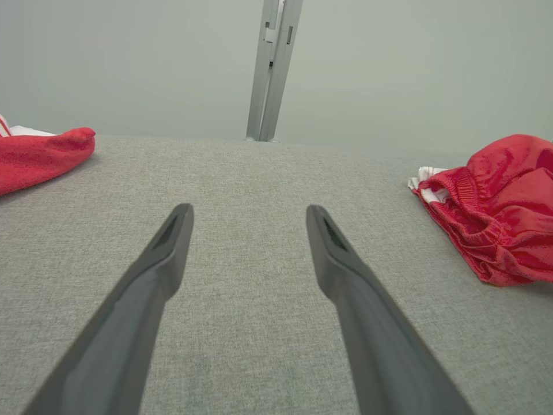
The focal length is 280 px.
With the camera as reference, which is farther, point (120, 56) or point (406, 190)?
point (120, 56)

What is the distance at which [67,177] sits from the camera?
0.830ft

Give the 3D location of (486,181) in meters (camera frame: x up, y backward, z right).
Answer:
(0.026, -0.300, 0.206)

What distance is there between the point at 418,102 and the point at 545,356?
0.708m

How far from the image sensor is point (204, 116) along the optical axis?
66.1 centimetres

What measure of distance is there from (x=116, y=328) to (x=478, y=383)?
8.80 inches

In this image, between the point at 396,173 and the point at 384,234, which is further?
the point at 396,173

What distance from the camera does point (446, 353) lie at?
199mm

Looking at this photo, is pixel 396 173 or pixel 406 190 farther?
pixel 396 173

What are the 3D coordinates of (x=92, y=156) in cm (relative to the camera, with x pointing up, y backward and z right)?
(5.8, -29.1, -20.7)

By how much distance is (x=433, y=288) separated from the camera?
239mm

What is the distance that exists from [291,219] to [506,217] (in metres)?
0.189

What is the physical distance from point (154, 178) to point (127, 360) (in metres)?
0.249

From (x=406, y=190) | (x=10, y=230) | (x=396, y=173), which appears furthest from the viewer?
(x=396, y=173)

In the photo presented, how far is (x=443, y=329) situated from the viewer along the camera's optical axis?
0.694 feet

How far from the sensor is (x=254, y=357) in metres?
0.167

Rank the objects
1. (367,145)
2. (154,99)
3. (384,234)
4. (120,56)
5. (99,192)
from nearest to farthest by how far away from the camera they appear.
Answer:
(99,192), (384,234), (120,56), (154,99), (367,145)

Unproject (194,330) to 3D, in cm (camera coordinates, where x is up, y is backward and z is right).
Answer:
(-7.5, -17.0, -5.0)

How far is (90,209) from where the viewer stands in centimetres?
22.5

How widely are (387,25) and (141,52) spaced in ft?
1.767

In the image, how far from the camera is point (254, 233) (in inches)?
9.56

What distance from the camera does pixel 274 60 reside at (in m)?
0.627

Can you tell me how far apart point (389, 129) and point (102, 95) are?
737mm
